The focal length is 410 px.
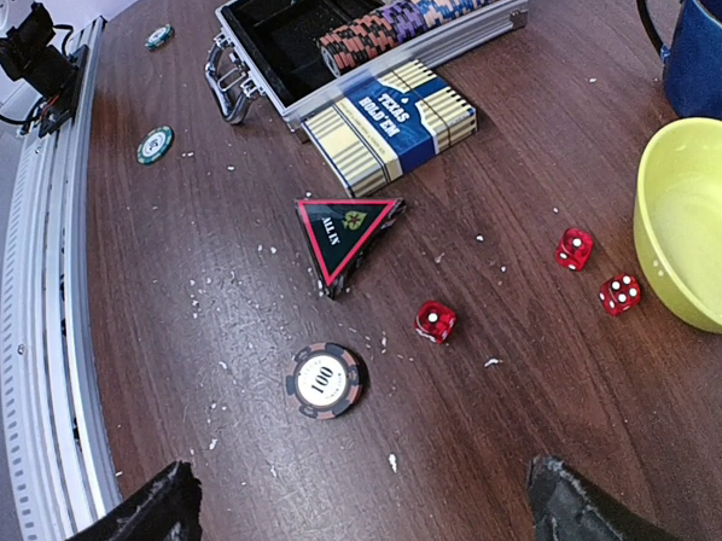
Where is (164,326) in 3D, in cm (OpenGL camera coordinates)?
(-13.0, -3.7, -24.9)

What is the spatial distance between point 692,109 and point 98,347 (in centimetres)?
44.5

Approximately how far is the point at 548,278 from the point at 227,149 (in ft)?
0.79

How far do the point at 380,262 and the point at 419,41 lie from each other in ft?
0.49

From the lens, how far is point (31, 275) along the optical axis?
312mm

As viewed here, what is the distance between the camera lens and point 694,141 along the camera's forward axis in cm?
15.7

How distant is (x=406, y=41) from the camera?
0.821 feet

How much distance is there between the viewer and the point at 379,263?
225 mm

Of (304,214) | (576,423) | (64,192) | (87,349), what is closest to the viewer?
(576,423)

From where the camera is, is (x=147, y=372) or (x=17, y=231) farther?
(x=17, y=231)

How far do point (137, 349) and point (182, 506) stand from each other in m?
0.20

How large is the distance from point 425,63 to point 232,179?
0.16 metres

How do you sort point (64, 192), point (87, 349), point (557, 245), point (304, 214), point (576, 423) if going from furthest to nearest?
point (64, 192)
point (87, 349)
point (304, 214)
point (557, 245)
point (576, 423)

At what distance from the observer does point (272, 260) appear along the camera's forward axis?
245mm

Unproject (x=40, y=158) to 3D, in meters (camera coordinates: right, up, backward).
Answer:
(-0.402, 0.140, -0.392)

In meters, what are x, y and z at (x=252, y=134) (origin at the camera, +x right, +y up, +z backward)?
(-0.081, 0.102, -0.290)

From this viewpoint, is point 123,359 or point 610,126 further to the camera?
point 123,359

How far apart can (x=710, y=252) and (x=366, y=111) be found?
0.722ft

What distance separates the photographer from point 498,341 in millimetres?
194

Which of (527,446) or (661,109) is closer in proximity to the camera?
(527,446)

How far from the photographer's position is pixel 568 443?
0.17m

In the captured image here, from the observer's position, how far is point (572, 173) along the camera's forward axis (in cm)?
21.4

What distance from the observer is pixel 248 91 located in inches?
10.76
